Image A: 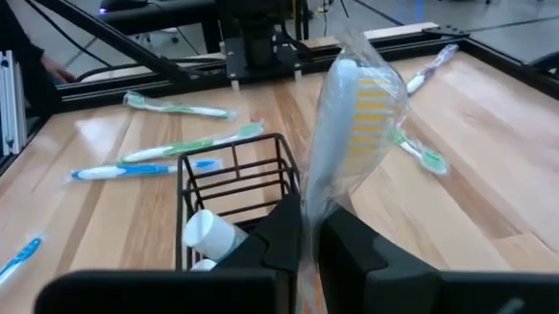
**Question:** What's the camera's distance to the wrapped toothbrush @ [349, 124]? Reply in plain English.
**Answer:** I'd say 2.9 inches.

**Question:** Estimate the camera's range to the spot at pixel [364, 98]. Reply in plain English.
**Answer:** About 2.8 inches.

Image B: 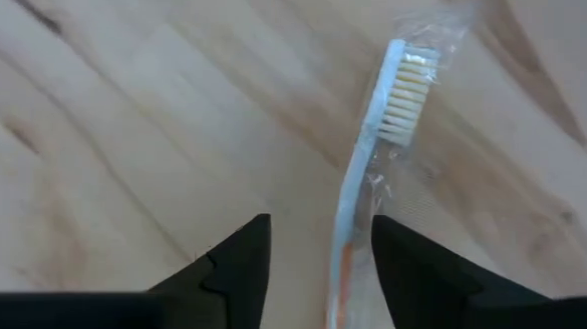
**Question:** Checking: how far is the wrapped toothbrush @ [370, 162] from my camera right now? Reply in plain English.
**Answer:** About 4.4 inches from the camera.

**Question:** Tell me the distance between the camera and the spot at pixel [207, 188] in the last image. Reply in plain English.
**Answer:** Looks like 4.5 inches.

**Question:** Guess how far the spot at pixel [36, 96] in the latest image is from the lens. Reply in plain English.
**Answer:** About 4.3 inches from the camera.

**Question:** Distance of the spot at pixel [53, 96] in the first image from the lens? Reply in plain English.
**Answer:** Its depth is about 19.6 inches.

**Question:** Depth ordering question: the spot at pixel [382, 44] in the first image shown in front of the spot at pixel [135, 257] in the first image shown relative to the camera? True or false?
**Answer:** false

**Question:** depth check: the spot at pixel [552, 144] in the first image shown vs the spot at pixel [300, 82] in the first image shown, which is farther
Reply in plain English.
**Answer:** I'd go with the spot at pixel [300, 82] in the first image shown.

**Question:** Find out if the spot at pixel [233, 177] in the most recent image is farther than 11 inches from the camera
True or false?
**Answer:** false

